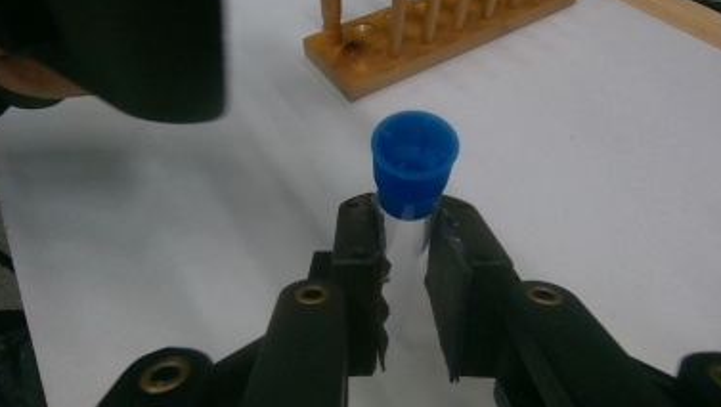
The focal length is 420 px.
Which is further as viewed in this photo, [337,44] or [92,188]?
[337,44]

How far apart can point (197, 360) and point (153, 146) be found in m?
0.25

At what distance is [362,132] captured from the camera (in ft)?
0.92

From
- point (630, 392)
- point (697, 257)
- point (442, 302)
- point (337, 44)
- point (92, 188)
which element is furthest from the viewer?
point (337, 44)

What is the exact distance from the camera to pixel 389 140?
0.242 feet

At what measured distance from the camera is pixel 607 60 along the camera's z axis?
1.063 feet

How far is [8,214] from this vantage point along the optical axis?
24.1 centimetres

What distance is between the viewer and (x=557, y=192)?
251 mm

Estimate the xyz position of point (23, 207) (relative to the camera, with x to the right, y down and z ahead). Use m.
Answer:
(-0.199, 0.002, 0.244)

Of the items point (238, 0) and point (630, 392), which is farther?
point (238, 0)

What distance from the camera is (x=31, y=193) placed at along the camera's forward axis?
0.25 metres

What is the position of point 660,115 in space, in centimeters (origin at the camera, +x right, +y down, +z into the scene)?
(21.0, -6.2, 28.9)

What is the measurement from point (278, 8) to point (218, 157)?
0.571 feet

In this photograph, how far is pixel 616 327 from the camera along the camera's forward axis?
20.3 centimetres

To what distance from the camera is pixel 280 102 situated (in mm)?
296

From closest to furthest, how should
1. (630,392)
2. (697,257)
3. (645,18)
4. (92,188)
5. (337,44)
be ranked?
1. (630,392)
2. (697,257)
3. (92,188)
4. (337,44)
5. (645,18)

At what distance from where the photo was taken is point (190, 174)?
25.8 centimetres

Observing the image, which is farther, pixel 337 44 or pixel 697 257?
pixel 337 44

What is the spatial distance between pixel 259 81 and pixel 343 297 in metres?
0.27

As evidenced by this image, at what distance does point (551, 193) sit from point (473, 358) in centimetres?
19.8

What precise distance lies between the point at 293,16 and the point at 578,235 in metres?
0.28

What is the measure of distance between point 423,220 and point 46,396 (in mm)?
201

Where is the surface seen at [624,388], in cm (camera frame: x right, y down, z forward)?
(3.3, 2.3, 5.0)
